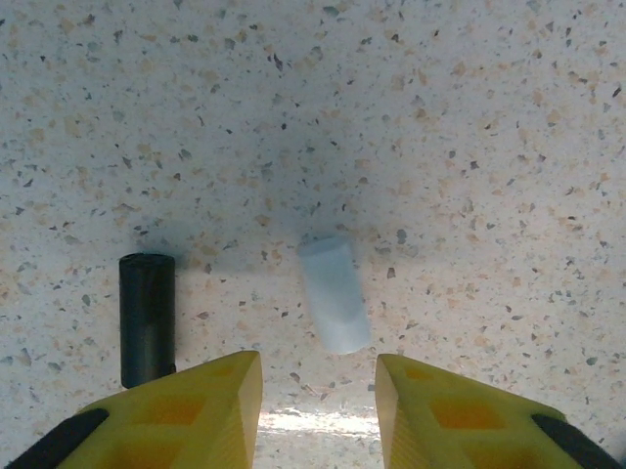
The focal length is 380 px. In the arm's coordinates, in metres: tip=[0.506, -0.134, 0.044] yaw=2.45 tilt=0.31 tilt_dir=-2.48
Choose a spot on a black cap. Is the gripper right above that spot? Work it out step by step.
Black cap: at (147, 318)
Spot straight below the gripper: (312, 327)
Error right in the image ≈ -0.047 m
Error up in the image ≈ 0.008 m
Image right, in the arm's axes = (cos(yaw), sin(yaw)) = (cos(2.45), sin(2.45)) = (-0.770, 0.638)
Image up, in the arm's axes = (-sin(yaw), cos(yaw)) = (-0.638, -0.770)
Move = error right · image right + error up · image up = -0.047 · (-0.770, 0.638) + 0.008 · (-0.638, -0.770) = (0.031, -0.036) m
New position = tip + move = (0.506, -0.134) + (0.031, -0.036) = (0.537, -0.170) m
Distance to move = √(0.031² + (-0.036)²) = 0.048 m
Lined up (within 0.02 m)? 0.048 ≥ 0.02, so no
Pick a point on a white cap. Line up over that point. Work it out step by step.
White cap: at (335, 293)
Spot straight below the gripper: (312, 327)
Error right in the image ≈ 0.007 m
Error up in the image ≈ 0.011 m
Image right, in the arm's axes = (cos(yaw), sin(yaw)) = (cos(2.45), sin(2.45)) = (-0.770, 0.638)
Image up, in the arm's axes = (-sin(yaw), cos(yaw)) = (-0.638, -0.770)
Move = error right · image right + error up · image up = 0.007 · (-0.770, 0.638) + 0.011 · (-0.638, -0.770) = (-0.012, -0.004) m
New position = tip + move = (0.506, -0.134) + (-0.012, -0.004) = (0.494, -0.138) m
Distance to move = √((-0.012)² + (-0.004)²) = 0.013 m
Lined up before moving (within 0.02 m)? 0.013 < 0.02, so yes
